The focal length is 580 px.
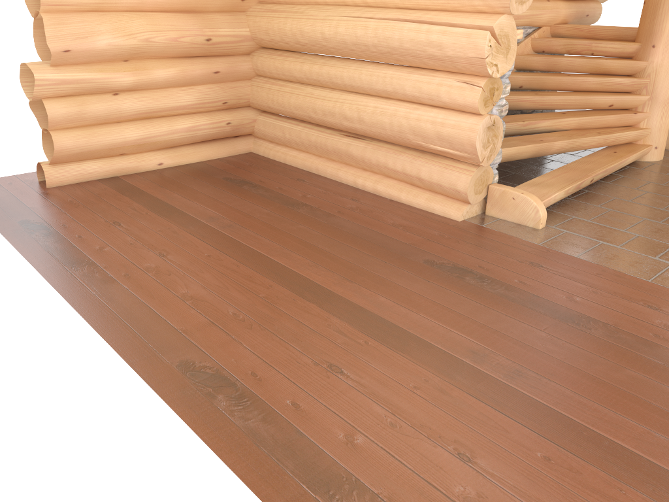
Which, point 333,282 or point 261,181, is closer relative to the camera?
point 333,282

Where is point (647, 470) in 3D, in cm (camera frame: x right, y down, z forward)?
(126, 89, 234)

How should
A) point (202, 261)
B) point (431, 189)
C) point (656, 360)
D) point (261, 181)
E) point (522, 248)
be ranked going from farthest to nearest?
point (261, 181) → point (431, 189) → point (522, 248) → point (202, 261) → point (656, 360)

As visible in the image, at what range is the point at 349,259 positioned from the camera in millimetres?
4154

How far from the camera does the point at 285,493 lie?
220 cm

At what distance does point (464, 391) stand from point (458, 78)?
281cm

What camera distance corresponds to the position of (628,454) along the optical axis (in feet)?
7.93

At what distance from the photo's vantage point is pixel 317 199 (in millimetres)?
5368

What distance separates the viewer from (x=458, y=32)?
14.6 feet

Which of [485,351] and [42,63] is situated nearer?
[485,351]

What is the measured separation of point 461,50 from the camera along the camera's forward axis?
4451mm

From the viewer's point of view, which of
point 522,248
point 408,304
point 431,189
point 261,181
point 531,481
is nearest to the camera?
point 531,481

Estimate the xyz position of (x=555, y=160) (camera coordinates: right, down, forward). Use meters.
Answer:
(2.60, -1.06, 6.81)

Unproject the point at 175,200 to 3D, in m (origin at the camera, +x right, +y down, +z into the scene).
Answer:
(-1.45, -0.46, 5.28)

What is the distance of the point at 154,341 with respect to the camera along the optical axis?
3142 millimetres

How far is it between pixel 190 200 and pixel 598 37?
5217 millimetres

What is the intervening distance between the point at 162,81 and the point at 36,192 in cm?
165

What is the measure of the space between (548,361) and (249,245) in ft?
7.53

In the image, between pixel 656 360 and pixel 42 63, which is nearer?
pixel 656 360

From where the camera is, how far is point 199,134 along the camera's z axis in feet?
21.0

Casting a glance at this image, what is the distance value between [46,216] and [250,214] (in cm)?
169

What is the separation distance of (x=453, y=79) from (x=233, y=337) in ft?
9.27

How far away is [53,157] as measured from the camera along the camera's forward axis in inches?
215
